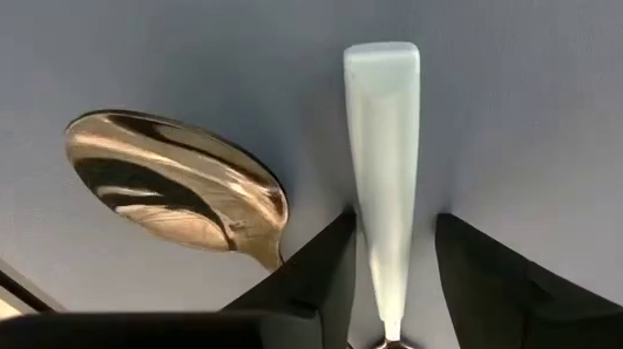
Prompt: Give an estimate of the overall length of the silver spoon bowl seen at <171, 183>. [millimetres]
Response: It comes to about 51mm.

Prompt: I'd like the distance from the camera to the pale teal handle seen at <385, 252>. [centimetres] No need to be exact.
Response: 10cm, roughly.

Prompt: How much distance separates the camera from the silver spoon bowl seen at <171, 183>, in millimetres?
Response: 89mm, roughly.

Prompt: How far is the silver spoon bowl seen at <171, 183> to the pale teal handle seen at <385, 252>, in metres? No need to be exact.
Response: It comes to 0.06m.

